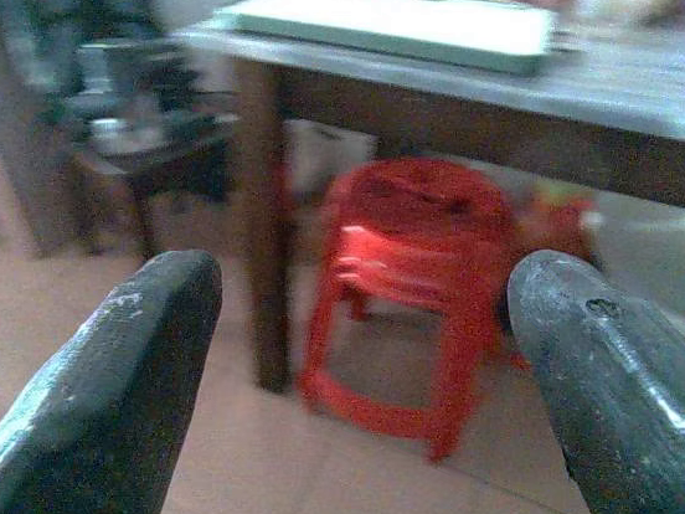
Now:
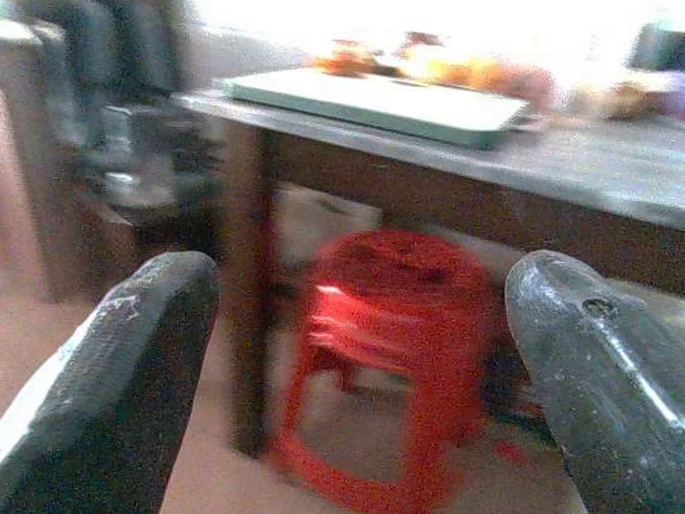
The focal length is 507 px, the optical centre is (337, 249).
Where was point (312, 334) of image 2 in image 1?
[338, 275]
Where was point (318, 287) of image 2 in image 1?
[340, 227]
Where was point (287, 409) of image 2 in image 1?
[312, 348]
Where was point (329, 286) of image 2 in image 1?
[351, 225]
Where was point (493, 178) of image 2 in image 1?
[545, 108]
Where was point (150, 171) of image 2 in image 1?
[137, 113]
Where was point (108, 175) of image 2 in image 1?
[91, 122]
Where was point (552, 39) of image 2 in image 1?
out of view
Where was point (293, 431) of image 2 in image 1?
[321, 368]
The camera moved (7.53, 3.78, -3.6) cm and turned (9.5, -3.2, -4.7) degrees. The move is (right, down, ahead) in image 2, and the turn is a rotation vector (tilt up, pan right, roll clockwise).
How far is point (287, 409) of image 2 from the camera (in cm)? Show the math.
In image 1: (312, 348)
Lens distortion: small
Corrected for the turn = (312, 348) rotated by (-9.5, 3.2, 4.7) degrees = (328, 437)
Parallax in x = 328 − 287 = 41 px
Pixels from centre = 328 − 337 = -9 px
Depth = (focal length × move right − pixels from centre × move ahead) ÷ parallax = (507 × 7.53 − (-9) × (-3.6)) ÷ 41 = (3817.71 − 32.4) ÷ 41 = 3785.31 ÷ 41 = 92.3 cm
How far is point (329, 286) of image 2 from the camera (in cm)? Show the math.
In image 1: (351, 225)
Lens distortion: small
Corrected for the turn = (351, 225) rotated by (-9.5, 3.2, 4.7) degrees = (378, 312)
Parallax in x = 378 − 329 = 49 px
Pixels from centre = 378 − 337 = 41 px
Depth = (focal length × move right − pixels from centre × move ahead) ÷ parallax = (507 × 7.53 − 41 × (-3.6)) ÷ 49 = (3817.71 − (-147.6)) ÷ 49 = 3965.31 ÷ 49 = 80.9 cm
